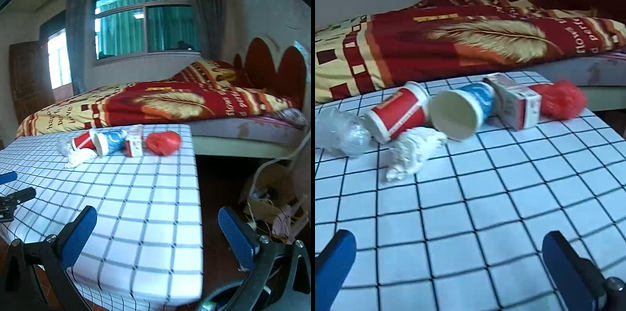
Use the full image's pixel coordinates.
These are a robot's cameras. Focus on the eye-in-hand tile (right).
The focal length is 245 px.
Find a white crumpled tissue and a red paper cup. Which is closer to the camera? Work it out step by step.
White crumpled tissue: at (412, 153), depth ≈ 27.6 cm
Red paper cup: at (398, 113), depth ≈ 31.1 cm
Comparison: 27.6 < 31.1
Closer: white crumpled tissue
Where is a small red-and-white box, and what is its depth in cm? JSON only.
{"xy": [518, 103], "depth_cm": 30.8}
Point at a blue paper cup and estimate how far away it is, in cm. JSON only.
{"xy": [462, 111], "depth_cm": 29.9}
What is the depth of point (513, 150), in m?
0.301
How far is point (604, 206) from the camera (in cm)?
21.6
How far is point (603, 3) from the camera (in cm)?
81.3
